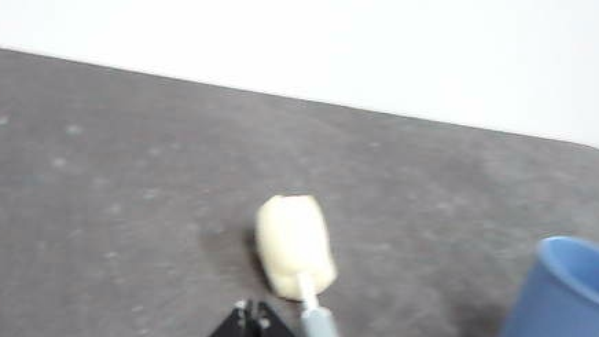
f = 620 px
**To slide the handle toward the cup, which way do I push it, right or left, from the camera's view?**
Right

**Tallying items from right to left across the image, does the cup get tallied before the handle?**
Yes

